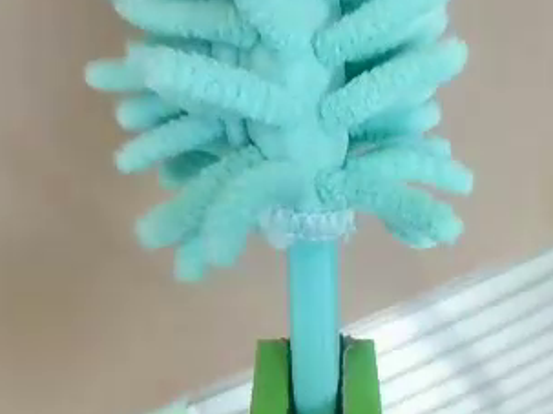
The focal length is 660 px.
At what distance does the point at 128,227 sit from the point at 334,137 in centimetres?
21.8

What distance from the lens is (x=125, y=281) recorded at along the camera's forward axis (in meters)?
0.32

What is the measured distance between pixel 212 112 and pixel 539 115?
0.968 feet

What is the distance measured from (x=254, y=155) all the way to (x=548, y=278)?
544mm

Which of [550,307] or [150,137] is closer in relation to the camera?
[150,137]

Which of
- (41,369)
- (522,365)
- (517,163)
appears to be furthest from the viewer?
(522,365)

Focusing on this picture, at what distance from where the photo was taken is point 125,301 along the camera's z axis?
32.6 cm

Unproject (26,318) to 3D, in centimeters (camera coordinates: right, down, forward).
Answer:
(-12.6, 5.5, 31.4)

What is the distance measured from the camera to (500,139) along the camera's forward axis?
35.3 centimetres

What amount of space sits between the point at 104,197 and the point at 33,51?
0.08 metres

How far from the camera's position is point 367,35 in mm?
107

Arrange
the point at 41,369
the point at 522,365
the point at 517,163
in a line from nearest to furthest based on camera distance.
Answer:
the point at 41,369 < the point at 517,163 < the point at 522,365

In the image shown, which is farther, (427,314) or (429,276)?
(427,314)

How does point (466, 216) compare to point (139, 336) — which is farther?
point (466, 216)

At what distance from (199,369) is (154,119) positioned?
0.25 meters

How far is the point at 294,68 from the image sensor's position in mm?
107

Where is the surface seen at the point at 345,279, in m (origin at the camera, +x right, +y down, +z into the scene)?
(0.037, 0.039, 0.355)

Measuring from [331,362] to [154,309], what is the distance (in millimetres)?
217

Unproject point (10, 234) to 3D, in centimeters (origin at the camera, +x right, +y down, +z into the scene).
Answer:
(-12.7, 1.3, 29.9)

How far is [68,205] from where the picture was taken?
0.991 ft

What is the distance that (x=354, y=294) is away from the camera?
35.9 cm

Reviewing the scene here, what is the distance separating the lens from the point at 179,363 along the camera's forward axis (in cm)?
34.5

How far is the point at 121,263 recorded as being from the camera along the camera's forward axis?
0.32 meters
